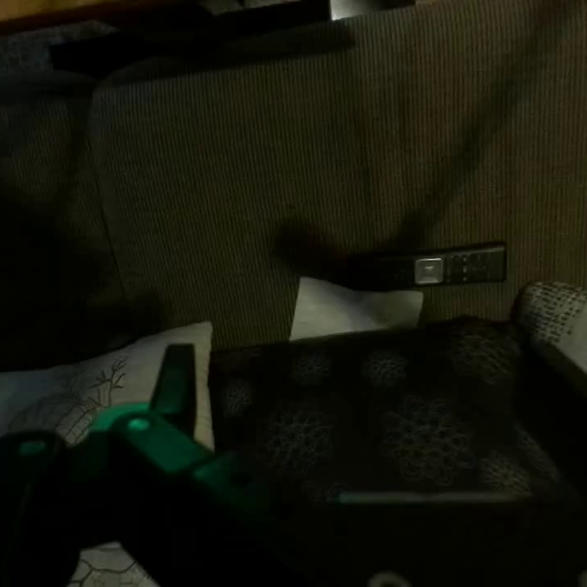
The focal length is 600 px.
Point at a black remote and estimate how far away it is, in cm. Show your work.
Position in the image: (458, 266)
Edge pixels: (349, 273), (505, 261)
Size in pixels = sqrt((505 - 349)^2 + (273 - 261)^2) = 156 px
Real size: about 19.1 cm
Distance from the camera = focal length * real size / size in pixels = 600 * 19.1 / 156 = 73.5 cm
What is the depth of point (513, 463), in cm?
62.8
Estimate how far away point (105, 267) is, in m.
0.830
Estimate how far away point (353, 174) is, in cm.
73.5
